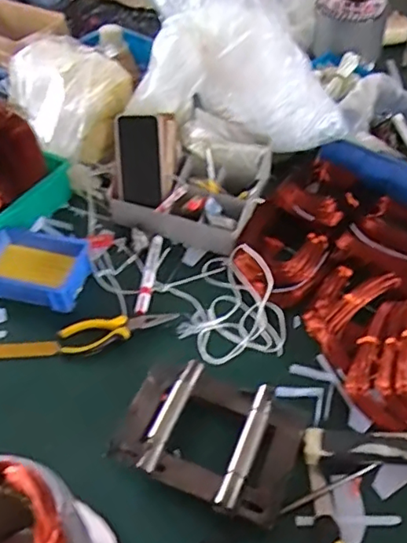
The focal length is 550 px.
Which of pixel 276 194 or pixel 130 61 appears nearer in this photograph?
pixel 276 194

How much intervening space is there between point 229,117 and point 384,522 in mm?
602

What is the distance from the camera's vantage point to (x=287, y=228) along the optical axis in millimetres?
850

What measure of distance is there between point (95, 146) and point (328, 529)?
2.231 feet

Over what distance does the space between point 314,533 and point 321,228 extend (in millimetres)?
416

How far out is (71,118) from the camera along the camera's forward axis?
878 mm

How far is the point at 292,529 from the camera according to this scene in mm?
602

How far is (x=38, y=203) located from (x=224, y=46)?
1.237 ft

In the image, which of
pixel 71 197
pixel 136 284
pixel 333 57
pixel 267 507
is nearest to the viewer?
pixel 267 507

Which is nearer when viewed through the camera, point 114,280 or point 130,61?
point 114,280

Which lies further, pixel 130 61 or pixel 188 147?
pixel 130 61

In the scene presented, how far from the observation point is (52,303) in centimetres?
80.2

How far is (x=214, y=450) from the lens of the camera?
711 millimetres

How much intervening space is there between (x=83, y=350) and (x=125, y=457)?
6.82 inches

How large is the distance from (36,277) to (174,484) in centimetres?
39.5

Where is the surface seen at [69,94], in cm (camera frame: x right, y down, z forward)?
(-21.3, -28.2, 87.0)

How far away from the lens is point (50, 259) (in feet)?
2.83

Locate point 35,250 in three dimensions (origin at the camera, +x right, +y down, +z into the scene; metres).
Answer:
(-0.252, -0.033, 0.846)

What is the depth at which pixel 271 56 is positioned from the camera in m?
0.81

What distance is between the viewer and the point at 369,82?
0.97 metres

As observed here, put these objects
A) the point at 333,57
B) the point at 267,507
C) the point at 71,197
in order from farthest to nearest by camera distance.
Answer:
the point at 333,57 → the point at 71,197 → the point at 267,507

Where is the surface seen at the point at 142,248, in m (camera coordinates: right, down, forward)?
(-0.093, -0.036, 0.855)

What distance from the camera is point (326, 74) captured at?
1.07 m
